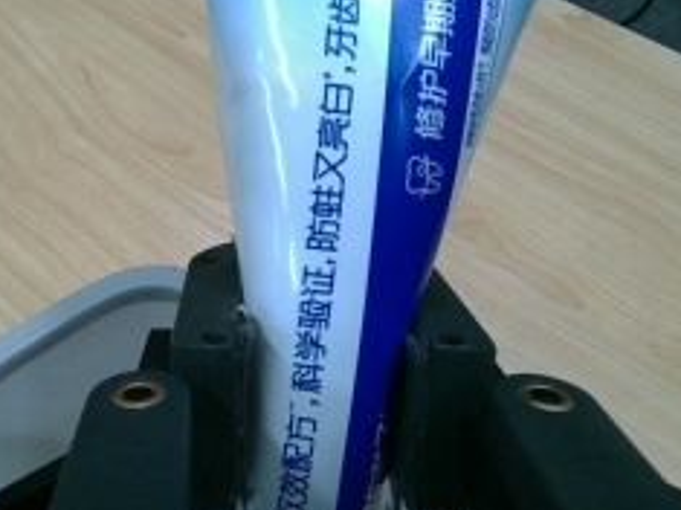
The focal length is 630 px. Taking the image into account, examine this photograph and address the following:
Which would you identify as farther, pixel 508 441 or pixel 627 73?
pixel 627 73

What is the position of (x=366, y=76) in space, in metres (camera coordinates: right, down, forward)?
(0.003, -0.020, 0.073)

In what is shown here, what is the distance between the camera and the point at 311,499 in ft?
0.271

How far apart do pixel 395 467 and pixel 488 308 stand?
19.7cm

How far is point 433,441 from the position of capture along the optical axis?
0.262 ft

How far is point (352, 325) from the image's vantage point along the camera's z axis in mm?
79

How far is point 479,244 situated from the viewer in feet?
0.960

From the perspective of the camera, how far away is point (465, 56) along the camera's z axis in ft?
0.241

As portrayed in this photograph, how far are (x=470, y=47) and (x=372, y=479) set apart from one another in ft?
0.179

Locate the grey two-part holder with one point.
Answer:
(33, 363)

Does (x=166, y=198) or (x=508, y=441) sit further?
(x=166, y=198)

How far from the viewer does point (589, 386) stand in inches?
10.13

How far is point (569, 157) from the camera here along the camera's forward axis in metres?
0.325

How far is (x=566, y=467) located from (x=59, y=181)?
0.289 m

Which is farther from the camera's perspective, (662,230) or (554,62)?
(554,62)

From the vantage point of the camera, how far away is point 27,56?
0.347 meters

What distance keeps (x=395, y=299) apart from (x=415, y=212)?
0.011m

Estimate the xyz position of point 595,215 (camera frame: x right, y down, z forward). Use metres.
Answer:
(0.115, -0.018, 0.306)
